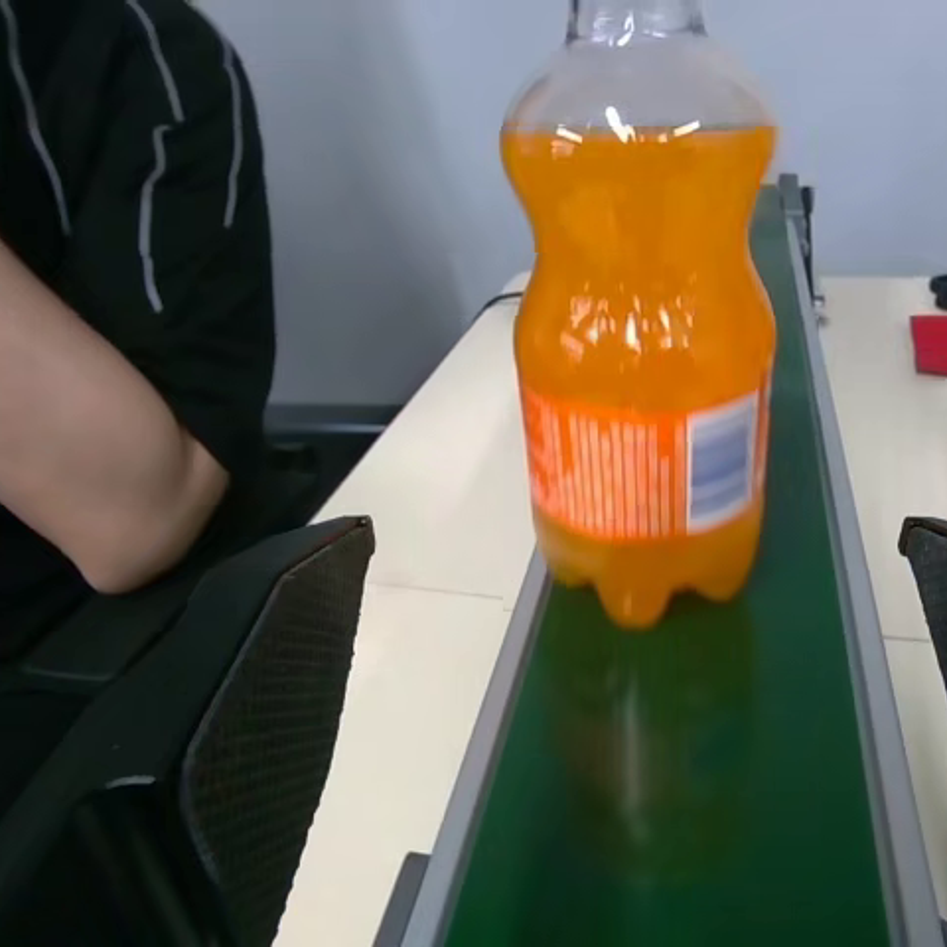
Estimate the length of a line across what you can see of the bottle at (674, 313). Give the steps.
True size ≈ 5.8 cm
Edges: (519, 313), (772, 313)
Size in pixels = 772 - 519 = 253 px
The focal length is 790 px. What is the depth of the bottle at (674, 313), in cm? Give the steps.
Distance from the camera = focal length * true size / size in pixels = 790 * 5.8 / 253 = 18.1 cm
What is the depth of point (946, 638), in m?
0.094
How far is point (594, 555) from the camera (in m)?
0.192
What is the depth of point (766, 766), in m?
0.157
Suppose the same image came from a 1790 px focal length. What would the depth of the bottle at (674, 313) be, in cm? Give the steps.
Distance from the camera = focal length * true size / size in pixels = 1790 * 5.8 / 253 = 41.0 cm
